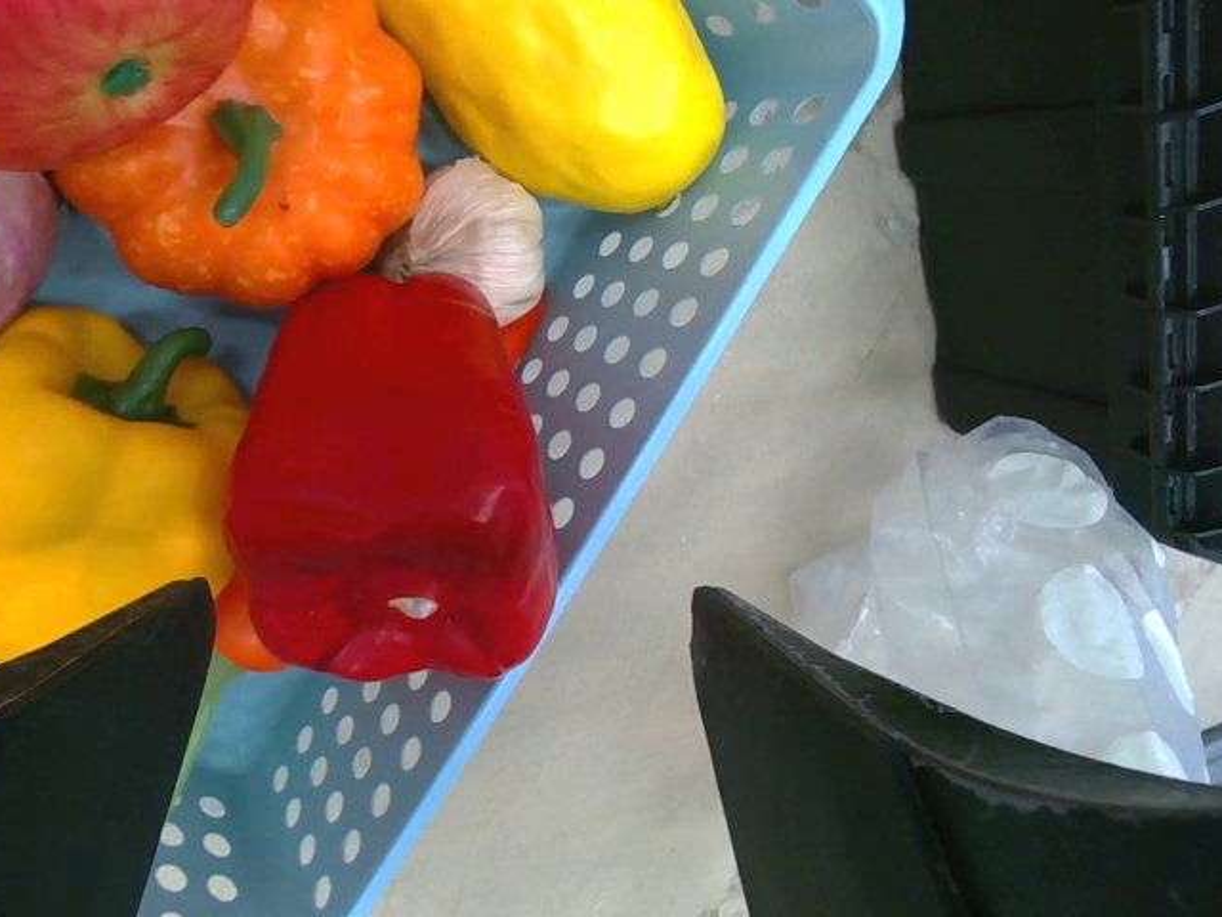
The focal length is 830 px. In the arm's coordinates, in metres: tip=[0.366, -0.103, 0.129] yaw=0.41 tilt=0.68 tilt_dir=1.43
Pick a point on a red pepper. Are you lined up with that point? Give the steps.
Red pepper: at (386, 514)
Spot straight below the gripper: (426, 572)
Error right in the image ~ -0.007 m
Error up in the image ~ 0.013 m
Image right, in the arm's axes = (cos(yaw), sin(yaw)) = (cos(0.41), sin(0.41)) = (0.917, 0.399)
Image up, in the arm's axes = (-sin(yaw), cos(yaw)) = (-0.399, 0.917)
Move = error right * image right + error up * image up = -0.007 * (0.917, 0.399) + 0.013 * (-0.399, 0.917) = (-0.012, 0.009) m
Goal = tip + move = (0.366, -0.103) + (-0.012, 0.009) = (0.354, -0.094) m
Length of the move = sqrt((-0.012)**2 + 0.009**2) = 0.015 m
Lined up (within 0.02 m)? 0.015 < 0.02, so yes
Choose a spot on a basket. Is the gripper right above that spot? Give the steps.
Basket: at (335, 755)
Spot straight below the gripper: (426, 572)
Error right in the image ~ -0.006 m
Error up in the image ~ -0.082 m
Image right, in the arm's axes = (cos(yaw), sin(yaw)) = (cos(0.41), sin(0.41)) = (0.917, 0.399)
Image up, in the arm's axes = (-sin(yaw), cos(yaw)) = (-0.399, 0.917)
Move = error right * image right + error up * image up = -0.006 * (0.917, 0.399) + (-0.082) * (-0.399, 0.917) = (0.027, -0.078) m
Goal = tip + move = (0.366, -0.103) + (0.027, -0.078) = (0.393, -0.181) m
Length of the move = sqrt(0.027**2 + (-0.078)**2) = 0.083 m
Lined up (within 0.02 m)? 0.083 >= 0.02, so no
